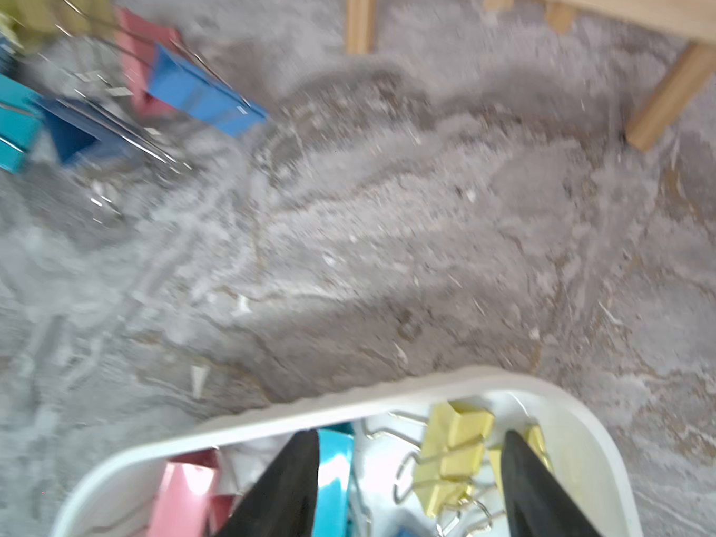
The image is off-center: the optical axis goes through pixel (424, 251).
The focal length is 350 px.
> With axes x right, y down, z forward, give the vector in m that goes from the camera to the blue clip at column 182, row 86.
(-0.120, -0.080, 0.187)
